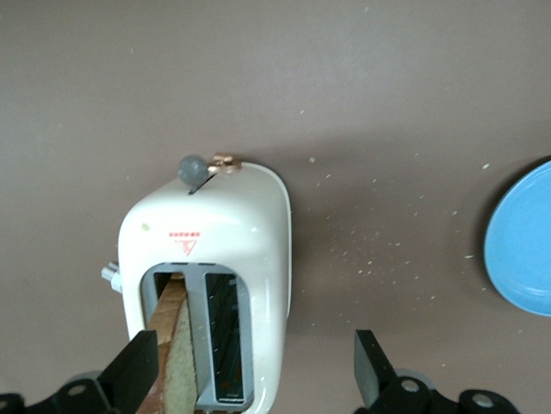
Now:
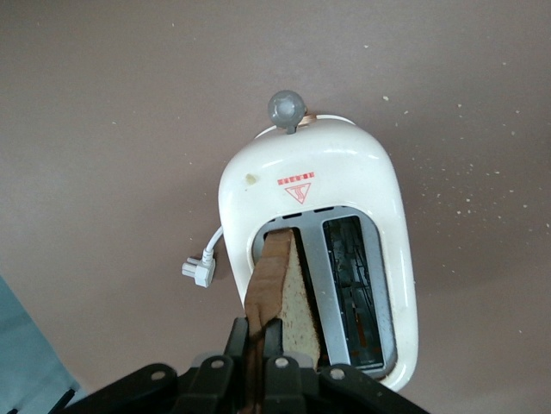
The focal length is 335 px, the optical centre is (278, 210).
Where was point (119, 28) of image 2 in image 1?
[80, 41]
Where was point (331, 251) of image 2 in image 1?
[212, 296]
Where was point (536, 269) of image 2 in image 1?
[418, 332]
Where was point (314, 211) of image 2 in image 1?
[198, 264]
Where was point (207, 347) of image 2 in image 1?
[116, 346]
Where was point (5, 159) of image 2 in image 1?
out of view
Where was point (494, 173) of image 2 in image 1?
[395, 244]
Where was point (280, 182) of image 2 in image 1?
[171, 234]
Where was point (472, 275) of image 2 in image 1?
[363, 327]
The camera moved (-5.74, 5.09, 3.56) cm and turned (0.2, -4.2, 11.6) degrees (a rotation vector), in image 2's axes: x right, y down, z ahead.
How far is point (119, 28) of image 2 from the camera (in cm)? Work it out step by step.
Match in image 1: (80, 41)
Lens distortion: small
Corrected for the turn = (80, 41) rotated by (-0.2, 4.2, -11.6) degrees = (84, 88)
Shift in y = 88 - 28 = 60 px
Pixels from centre = 88 - 210 = -122 px
Depth = (focal length × move down - pixels from centre × move ahead) / shift = (335 × 5.09 - (-122) × 3.56) / 60 = (1705.15 - (-434.32)) / 60 = 2139.47 / 60 = 35.7 cm
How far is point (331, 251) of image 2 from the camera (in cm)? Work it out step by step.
Match in image 1: (212, 296)
Lens distortion: small
Corrected for the turn = (212, 296) rotated by (-0.2, 4.2, -11.6) degrees = (255, 305)
Shift in x = 255 - 331 = -76 px
Pixels from centre = 255 - 278 = -23 px
Depth = (focal length × move right - pixels from centre × move ahead) / shift = (335 × (-5.74) - (-23) × 3.56) / (-76) = (-1922.9 - (-81.88)) / (-76) = -1841.02 / (-76) = 24.2 cm
